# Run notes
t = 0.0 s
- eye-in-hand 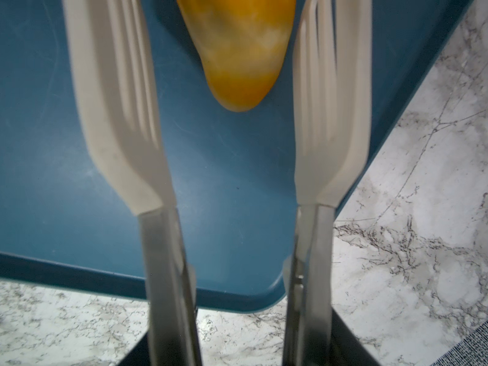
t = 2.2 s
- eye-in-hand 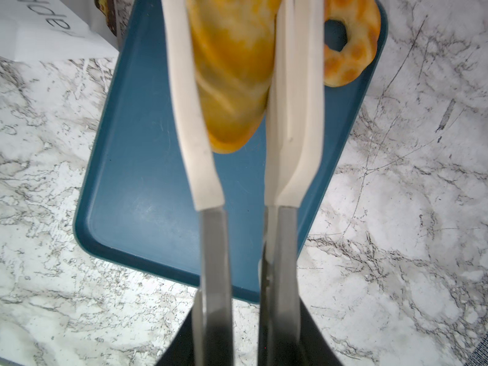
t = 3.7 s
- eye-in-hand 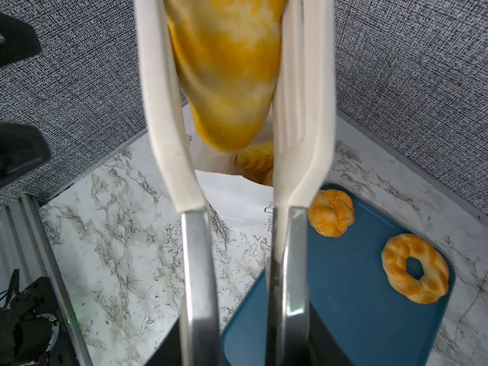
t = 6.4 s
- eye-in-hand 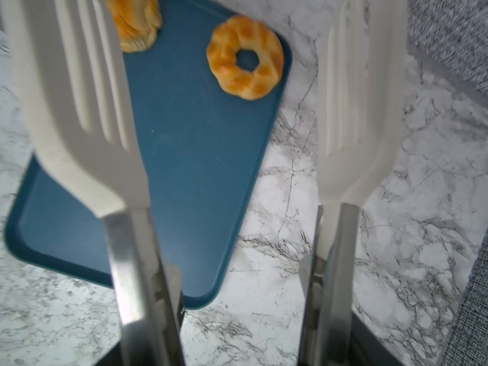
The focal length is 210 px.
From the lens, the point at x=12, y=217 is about 25.8 centimeters away.
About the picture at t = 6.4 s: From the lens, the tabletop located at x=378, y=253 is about 31.7 centimeters away.
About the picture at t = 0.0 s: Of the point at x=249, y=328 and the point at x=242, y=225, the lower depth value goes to the point at x=242, y=225.
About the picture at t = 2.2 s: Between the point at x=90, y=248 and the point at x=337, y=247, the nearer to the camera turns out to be the point at x=90, y=248.
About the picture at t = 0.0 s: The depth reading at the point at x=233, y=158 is 13.9 centimeters.
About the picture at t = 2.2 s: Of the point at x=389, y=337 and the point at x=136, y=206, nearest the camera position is the point at x=136, y=206.
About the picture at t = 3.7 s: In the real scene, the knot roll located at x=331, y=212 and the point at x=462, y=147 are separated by 28.4 centimeters, point to point.
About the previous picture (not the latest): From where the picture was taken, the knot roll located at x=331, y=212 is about 37.3 centimeters away.
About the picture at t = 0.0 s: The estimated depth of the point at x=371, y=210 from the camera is 18.5 centimeters.
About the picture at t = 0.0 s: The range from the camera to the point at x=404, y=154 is 16.6 centimeters.
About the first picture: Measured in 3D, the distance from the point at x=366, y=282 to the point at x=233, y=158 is 20.6 centimeters.
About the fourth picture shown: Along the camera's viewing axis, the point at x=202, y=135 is 28.3 centimeters out.
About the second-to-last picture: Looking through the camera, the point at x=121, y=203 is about 49.0 centimeters away.
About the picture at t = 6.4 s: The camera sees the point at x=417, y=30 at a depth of 32.7 centimeters.
